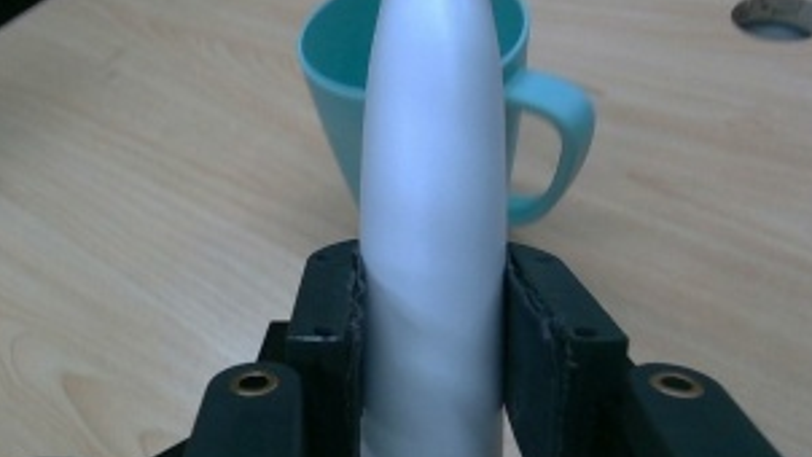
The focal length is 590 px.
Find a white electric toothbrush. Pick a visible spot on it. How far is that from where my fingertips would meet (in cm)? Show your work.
Where the fingertips would meet: at (424, 286), depth ≈ 11.2 cm
White electric toothbrush: at (431, 280), depth ≈ 9.0 cm
Forward = object depth - fingertip depth = 9.0 - 11.2 = -2.2 cm
Right of the fingertips ≈ -0.1 cm
Down from the fingertips ≈ -0.2 cm
Total distance = √(forward² + right² + down²) = √((-2.2)² + (-0.1)² + (-0.2)²) = 2.2 cm
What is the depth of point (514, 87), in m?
0.19
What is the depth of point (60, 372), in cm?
27.2
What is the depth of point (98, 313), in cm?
28.9
